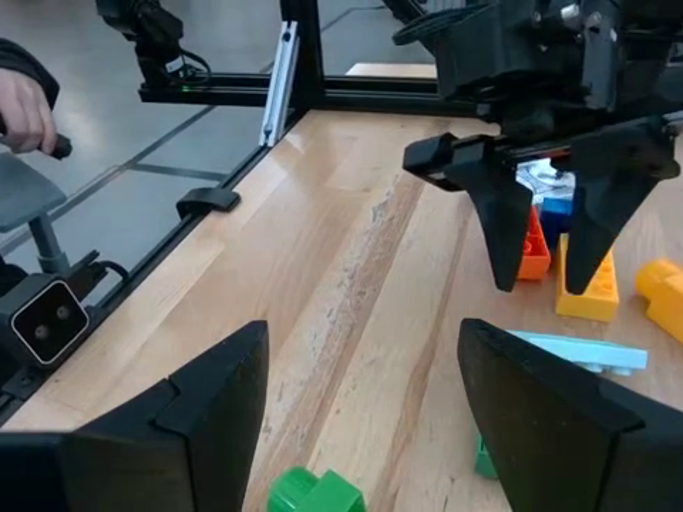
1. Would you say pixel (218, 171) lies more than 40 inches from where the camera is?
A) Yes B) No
A
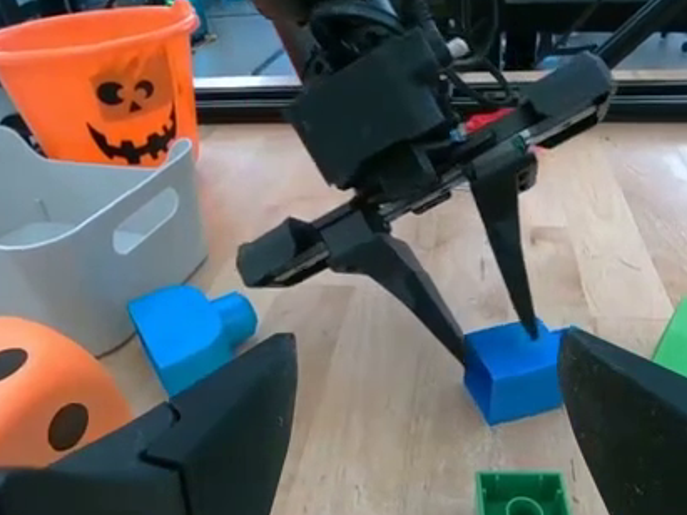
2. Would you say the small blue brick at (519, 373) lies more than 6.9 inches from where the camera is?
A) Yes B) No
A
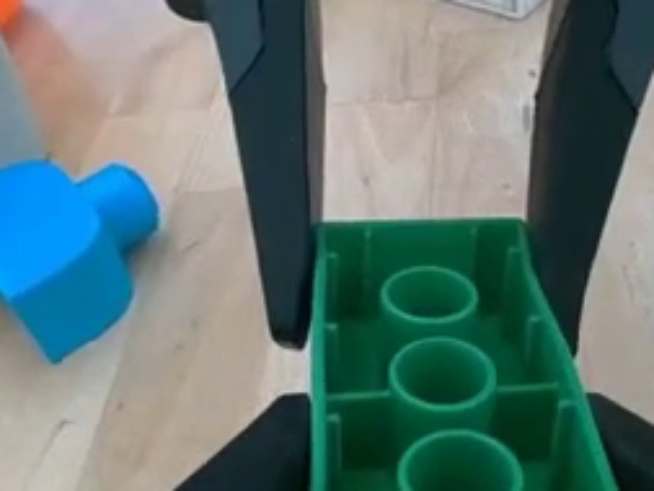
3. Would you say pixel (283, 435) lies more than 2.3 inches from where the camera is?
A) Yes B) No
A
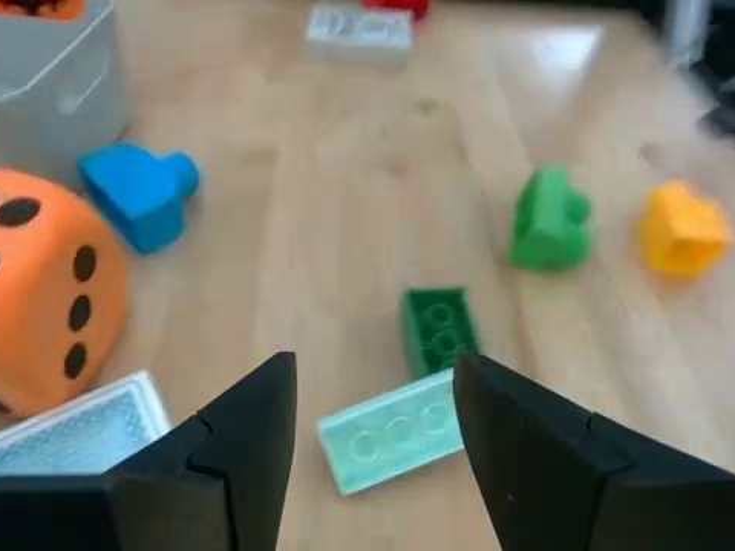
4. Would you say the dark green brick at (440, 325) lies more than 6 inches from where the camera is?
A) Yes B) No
A
